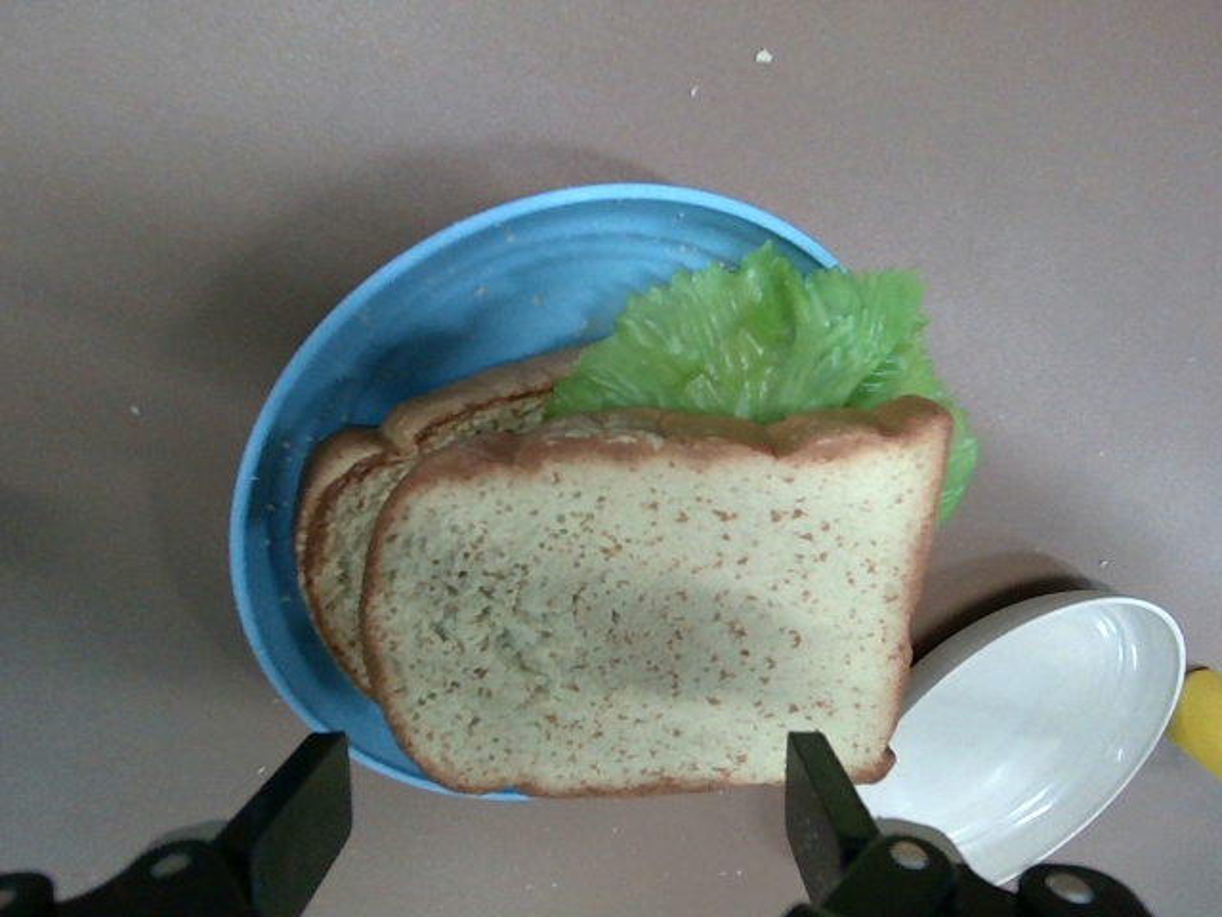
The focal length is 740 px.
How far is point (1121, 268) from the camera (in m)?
0.269
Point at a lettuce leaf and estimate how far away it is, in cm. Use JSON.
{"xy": [760, 342], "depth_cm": 16.3}
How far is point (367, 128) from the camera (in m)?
0.172
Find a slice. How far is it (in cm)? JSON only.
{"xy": [613, 600], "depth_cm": 16.2}
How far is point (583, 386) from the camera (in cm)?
16.7
